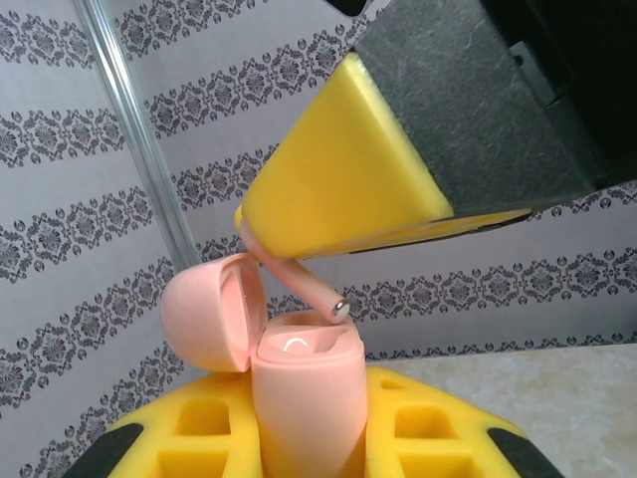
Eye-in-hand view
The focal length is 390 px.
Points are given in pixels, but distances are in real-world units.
1. Distance, pixel (500, 139) to pixel (246, 152)?
61.6 cm
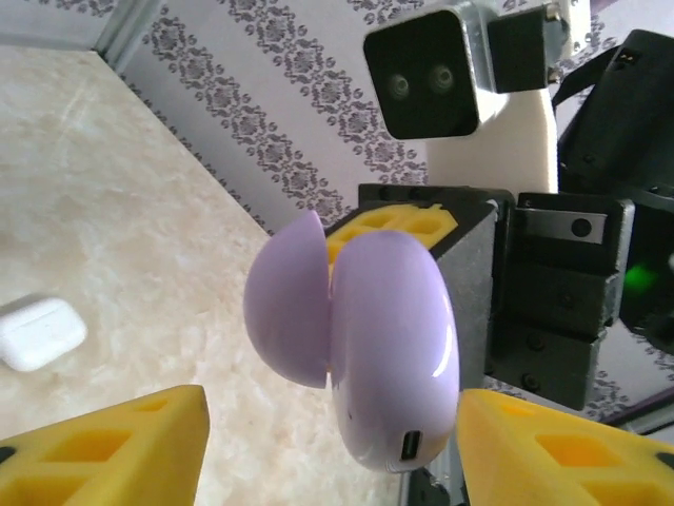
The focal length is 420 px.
2. Distance, pixel (672, 241) to pixel (523, 488)?
18.6 cm
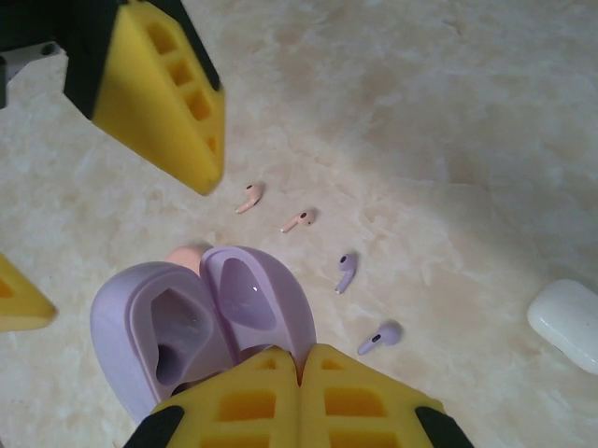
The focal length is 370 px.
3. Distance, pixel (440, 92) to pixel (291, 61)?
16.5 cm
